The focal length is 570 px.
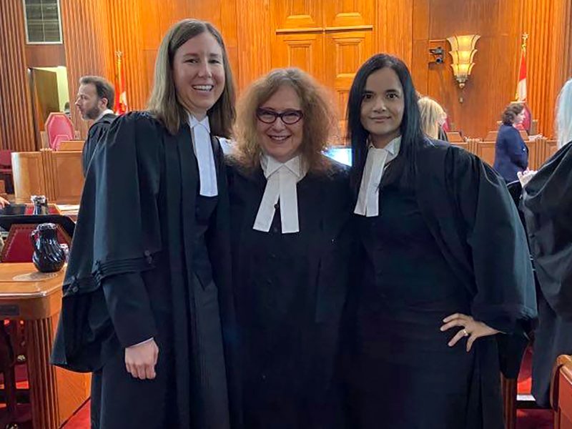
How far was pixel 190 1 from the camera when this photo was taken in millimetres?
11156

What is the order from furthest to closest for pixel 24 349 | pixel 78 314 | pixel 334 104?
pixel 24 349 > pixel 334 104 > pixel 78 314

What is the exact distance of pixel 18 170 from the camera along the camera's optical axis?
8.04 metres

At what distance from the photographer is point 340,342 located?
6.88 feet

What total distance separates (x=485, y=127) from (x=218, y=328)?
995cm

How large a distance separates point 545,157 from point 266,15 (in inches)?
228

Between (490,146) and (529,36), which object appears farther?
(529,36)

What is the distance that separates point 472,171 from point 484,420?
83 centimetres

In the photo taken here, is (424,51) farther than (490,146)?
Yes

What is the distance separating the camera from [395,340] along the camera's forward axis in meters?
1.95

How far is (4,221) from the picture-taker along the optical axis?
3412 mm

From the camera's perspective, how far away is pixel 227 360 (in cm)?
198

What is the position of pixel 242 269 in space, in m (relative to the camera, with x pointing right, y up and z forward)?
(-0.16, -0.19, 2.03)

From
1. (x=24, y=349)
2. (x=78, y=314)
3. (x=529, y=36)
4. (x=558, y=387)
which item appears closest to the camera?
(x=558, y=387)

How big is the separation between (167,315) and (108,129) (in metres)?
0.61

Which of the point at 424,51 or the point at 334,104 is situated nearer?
the point at 334,104

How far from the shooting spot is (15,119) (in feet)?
37.3

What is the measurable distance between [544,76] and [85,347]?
1031cm

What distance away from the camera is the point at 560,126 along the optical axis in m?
2.46

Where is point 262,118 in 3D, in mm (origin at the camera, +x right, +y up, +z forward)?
(-86, 347, 2064)

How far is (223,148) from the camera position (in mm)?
2045

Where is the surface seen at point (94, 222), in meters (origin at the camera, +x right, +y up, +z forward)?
(-0.58, -0.02, 1.75)

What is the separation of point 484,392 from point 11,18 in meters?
11.9
